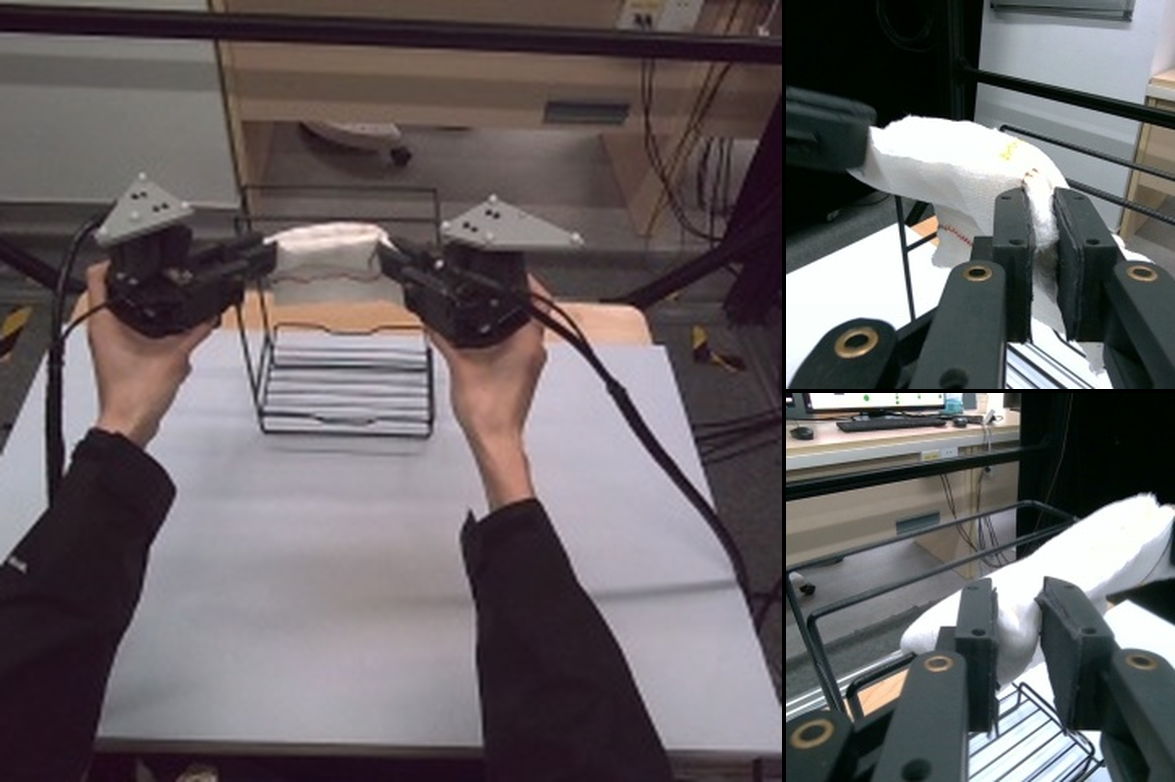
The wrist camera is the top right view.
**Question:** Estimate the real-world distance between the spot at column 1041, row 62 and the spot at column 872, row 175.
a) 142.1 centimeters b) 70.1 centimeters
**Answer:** a

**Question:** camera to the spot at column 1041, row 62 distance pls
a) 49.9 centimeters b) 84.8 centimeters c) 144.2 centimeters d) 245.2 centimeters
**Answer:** c

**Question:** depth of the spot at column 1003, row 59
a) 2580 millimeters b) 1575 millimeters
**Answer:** b

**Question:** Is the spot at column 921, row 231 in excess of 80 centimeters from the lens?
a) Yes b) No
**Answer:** b

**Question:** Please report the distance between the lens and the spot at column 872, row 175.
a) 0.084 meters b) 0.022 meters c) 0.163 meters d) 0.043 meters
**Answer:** c

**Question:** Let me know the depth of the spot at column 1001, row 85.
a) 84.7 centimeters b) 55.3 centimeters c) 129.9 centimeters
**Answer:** c

